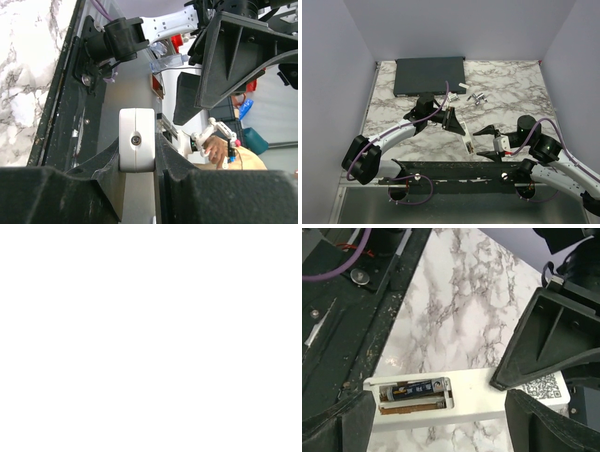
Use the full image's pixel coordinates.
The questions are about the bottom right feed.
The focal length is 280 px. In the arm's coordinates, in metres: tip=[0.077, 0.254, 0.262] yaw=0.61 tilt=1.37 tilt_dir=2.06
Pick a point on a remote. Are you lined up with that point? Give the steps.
Remote: pixel (478, 398)
Going straight down, the gripper lands at: (404, 418)
Gap right in the image ≈ 0.046 m
Gap up in the image ≈ 0.015 m
Image right, in the arm's axes = (cos(yaw), sin(yaw)) = (cos(0.61), sin(0.61)) = (0.820, 0.573)
Image up, in the arm's axes = (-sin(yaw), cos(yaw)) = (-0.573, 0.820)
Move = gap right × image right + gap up × image up = 0.046 × (0.820, 0.573) + 0.015 × (-0.573, 0.820) = (0.029, 0.039) m
Goal = tip + move = (0.077, 0.254) + (0.029, 0.039) = (0.106, 0.293) m
Distance to move = √(0.029² + 0.039²) = 0.049 m
Lined up (within 0.02 m)? 0.049 ≥ 0.02, so no
